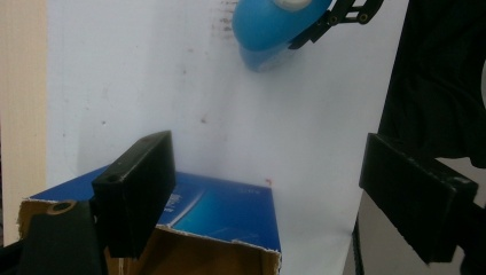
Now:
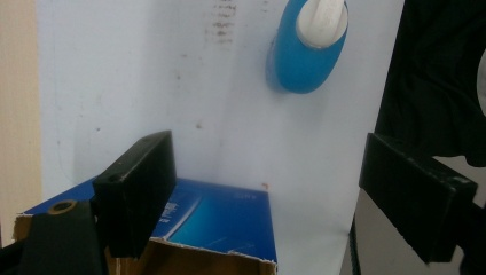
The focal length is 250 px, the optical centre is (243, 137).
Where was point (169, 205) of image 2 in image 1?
[172, 197]
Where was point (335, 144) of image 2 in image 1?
[339, 141]
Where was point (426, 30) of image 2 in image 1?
[430, 31]
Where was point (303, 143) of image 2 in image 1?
[307, 140]
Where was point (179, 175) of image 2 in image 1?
[182, 170]
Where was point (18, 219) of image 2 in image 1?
[24, 204]
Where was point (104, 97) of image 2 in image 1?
[111, 91]
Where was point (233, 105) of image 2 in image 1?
[238, 101]
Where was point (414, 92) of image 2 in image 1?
[418, 92]
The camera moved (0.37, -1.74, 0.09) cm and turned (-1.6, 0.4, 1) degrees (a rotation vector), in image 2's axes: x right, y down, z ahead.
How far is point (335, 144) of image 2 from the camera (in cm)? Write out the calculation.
In image 1: (339, 141)
Lens distortion: small
Corrected for the turn = (339, 141) rotated by (1.6, -0.4, -1) degrees = (337, 132)
Disparity in y = 132 - 144 = -12 px
Pixels from centre = 132 - 137 = -5 px
Depth = (focal length * move down - pixels from centre * move ahead) / disparity = (250 * (-1.74) - (-5) * 0.09) / (-12) = (-435 - (-0.45)) / (-12) = -434.55 / (-12) = 36.2 cm
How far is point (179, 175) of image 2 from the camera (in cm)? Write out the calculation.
In image 1: (182, 170)
Lens distortion: small
Corrected for the turn = (182, 170) rotated by (1.6, -0.4, -1) degrees = (181, 164)
Disparity in y = 164 - 175 = -11 px
Pixels from centre = 164 - 137 = 27 px
Depth = (focal length * move down - pixels from centre * move ahead) / disparity = (250 * (-1.74) - 27 * 0.09) / (-11) = (-435 - 2.43) / (-11) = -437.43 / (-11) = 39.8 cm
